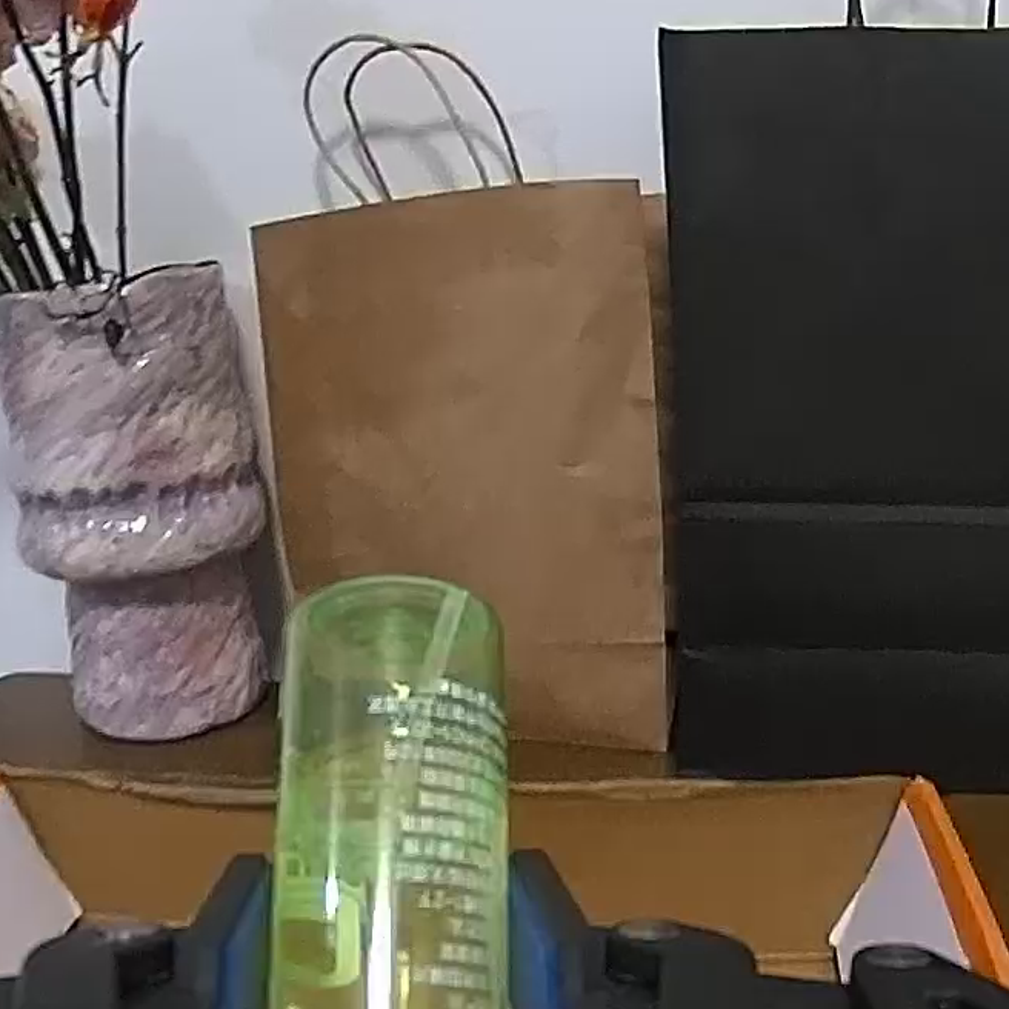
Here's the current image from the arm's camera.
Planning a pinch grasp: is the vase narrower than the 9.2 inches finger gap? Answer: yep
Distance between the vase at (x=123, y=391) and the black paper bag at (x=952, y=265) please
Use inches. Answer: 15.1 inches
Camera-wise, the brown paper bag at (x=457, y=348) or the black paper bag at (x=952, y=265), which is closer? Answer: the black paper bag
